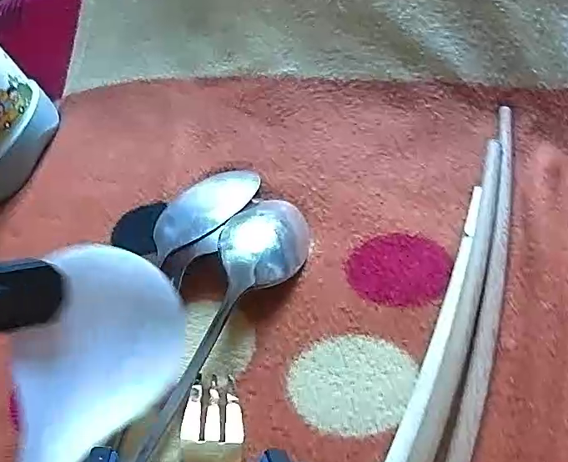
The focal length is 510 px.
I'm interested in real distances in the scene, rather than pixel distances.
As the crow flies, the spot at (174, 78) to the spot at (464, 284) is 178 millimetres.
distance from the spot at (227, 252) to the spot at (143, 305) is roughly 34 millimetres
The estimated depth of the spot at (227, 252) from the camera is 173 millimetres.
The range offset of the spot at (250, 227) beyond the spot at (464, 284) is 26 millimetres.
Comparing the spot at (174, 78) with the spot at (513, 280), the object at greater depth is the spot at (174, 78).
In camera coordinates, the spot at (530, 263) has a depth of 152 millimetres.
